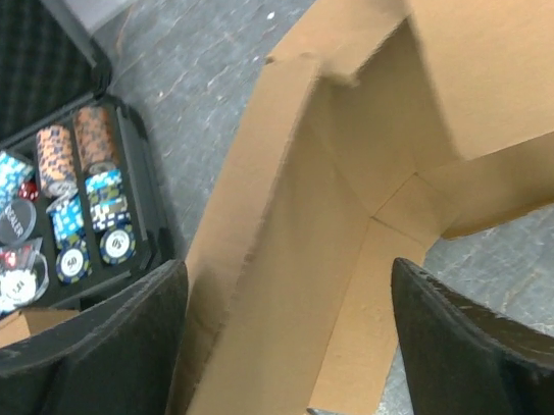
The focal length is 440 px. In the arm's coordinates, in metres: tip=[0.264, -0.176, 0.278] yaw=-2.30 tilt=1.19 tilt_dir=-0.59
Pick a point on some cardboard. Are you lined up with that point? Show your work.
Cardboard: at (476, 93)
Going straight down, the gripper lands at: (382, 313)
Error right in the picture ≈ 0.066 m
Error up in the picture ≈ 0.056 m
Picture right, in the arm's axes = (cos(yaw), sin(yaw)) = (cos(-2.30), sin(-2.30)) = (-0.666, -0.746)
Picture up, in the arm's axes = (-sin(yaw), cos(yaw)) = (0.746, -0.666)
Move = error right × picture right + error up × picture up = 0.066 × (-0.666, -0.746) + 0.056 × (0.746, -0.666) = (-0.002, -0.087) m
Goal = tip + move = (0.264, -0.176) + (-0.002, -0.087) = (0.262, -0.263) m
Distance to move = √((-0.002)² + (-0.087)²) = 0.087 m
Lined up (within 0.02 m)? 0.087 ≥ 0.02, so no
